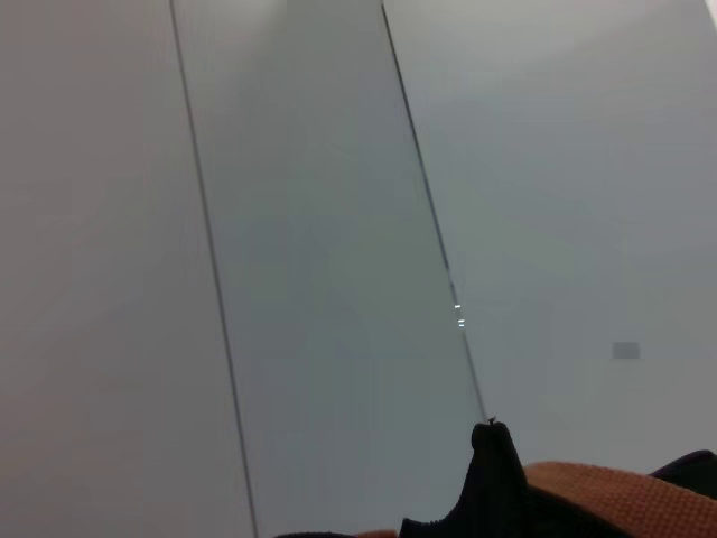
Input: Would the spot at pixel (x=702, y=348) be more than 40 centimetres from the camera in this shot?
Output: yes
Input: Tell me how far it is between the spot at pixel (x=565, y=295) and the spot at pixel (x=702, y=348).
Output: I get 14.5 centimetres.
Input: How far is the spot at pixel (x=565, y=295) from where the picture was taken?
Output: Maybe 74.6 centimetres.
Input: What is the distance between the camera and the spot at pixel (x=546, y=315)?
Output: About 74.8 centimetres from the camera.
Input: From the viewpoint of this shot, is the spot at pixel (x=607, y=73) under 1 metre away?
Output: yes
